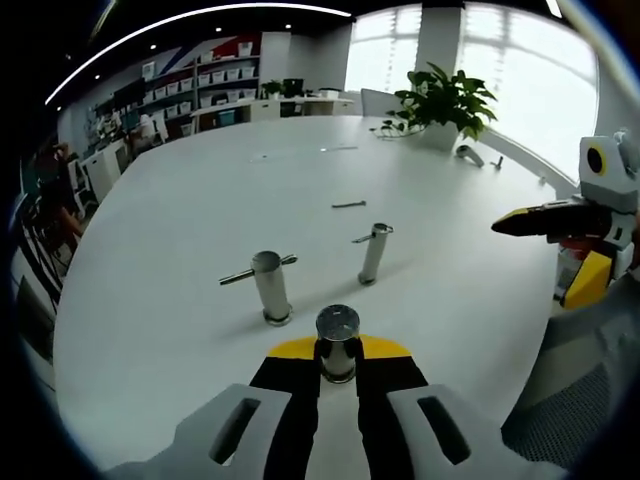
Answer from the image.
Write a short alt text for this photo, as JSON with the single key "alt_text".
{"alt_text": "Wide-angle view from a gripper over a white table with metal pins, a potted plant and office shelves in the background"}
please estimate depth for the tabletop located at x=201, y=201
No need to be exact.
29 cm
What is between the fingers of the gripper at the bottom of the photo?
A metal cylindrical pin
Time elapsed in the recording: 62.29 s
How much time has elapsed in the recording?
The elapsed time is 62.29 s.
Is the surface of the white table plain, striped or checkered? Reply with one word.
Plain
